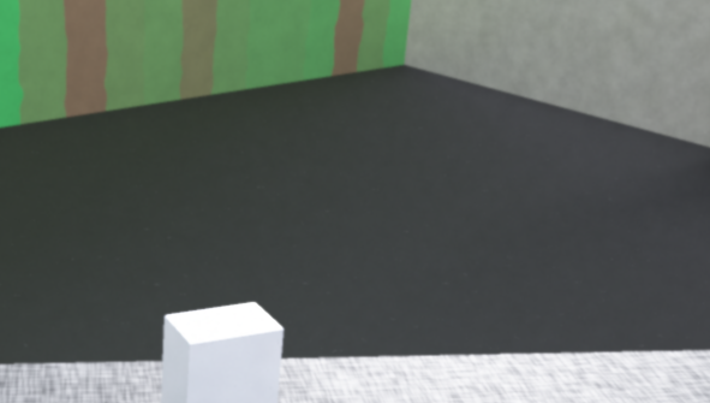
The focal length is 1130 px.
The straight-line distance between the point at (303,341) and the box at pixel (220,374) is 1.6m.
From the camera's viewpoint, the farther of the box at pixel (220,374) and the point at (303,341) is the point at (303,341).
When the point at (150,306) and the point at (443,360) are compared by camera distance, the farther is the point at (150,306).
